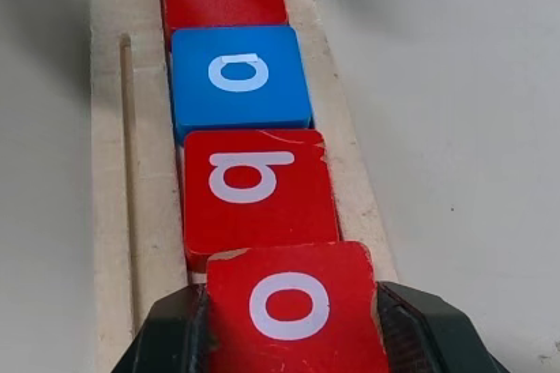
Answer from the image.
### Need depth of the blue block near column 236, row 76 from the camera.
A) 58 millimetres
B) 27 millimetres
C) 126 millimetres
C)

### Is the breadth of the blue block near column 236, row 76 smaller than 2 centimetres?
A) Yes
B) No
B)

